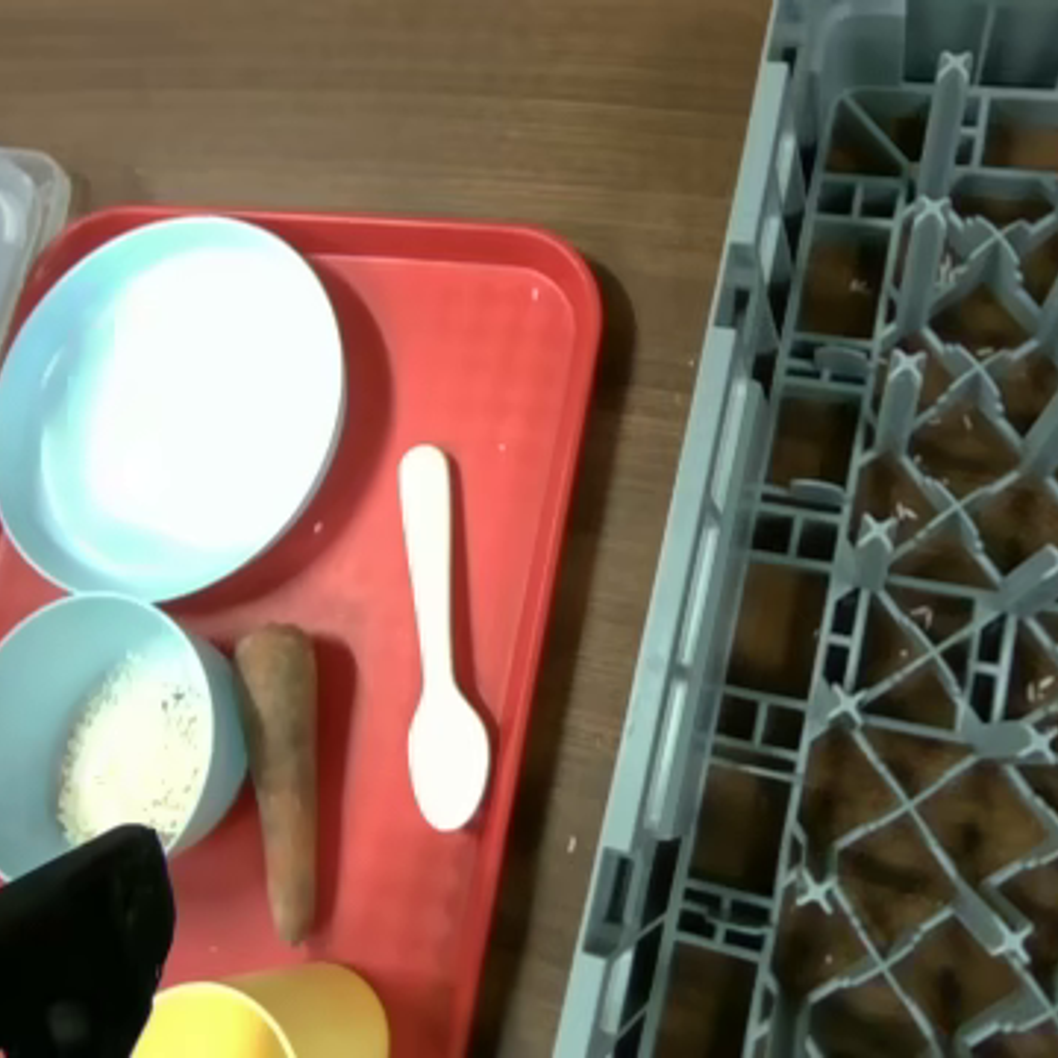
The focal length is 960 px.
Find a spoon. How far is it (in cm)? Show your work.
Location: (445, 724)
Edge pixels: (439, 450), (452, 829)
Size in pixels = √((452 - 439)² + (829 - 450)²) = 379 px
Physical size ≈ 15.6 cm
Depth = focal length × physical size / size in pixels = 960 × 15.6 / 379 = 39.5 cm
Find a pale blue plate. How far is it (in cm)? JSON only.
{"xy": [166, 424], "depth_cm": 44.7}
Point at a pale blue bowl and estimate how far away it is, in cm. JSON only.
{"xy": [74, 642], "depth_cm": 40.8}
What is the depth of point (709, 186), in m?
0.419
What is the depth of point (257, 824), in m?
0.395
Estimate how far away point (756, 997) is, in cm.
33.2
